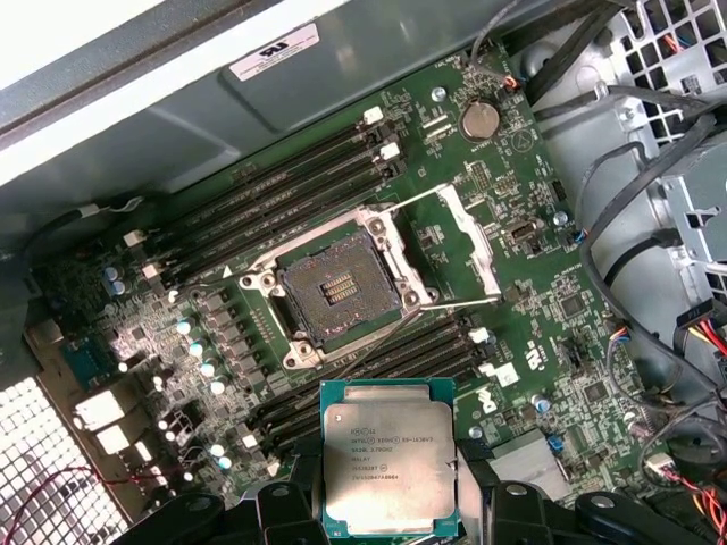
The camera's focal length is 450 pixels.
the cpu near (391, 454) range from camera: 145 millimeters.
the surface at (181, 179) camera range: 252 millimeters.
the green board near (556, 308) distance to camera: 271 millimeters.
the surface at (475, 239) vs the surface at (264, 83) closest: The surface at (264, 83).
